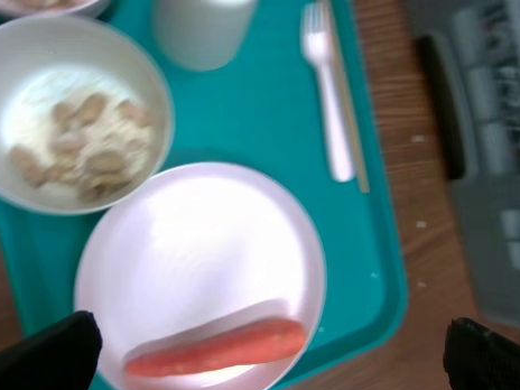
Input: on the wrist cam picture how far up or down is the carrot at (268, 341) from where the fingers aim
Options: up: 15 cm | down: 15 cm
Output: down: 15 cm
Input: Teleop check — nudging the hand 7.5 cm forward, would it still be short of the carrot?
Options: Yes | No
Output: Yes
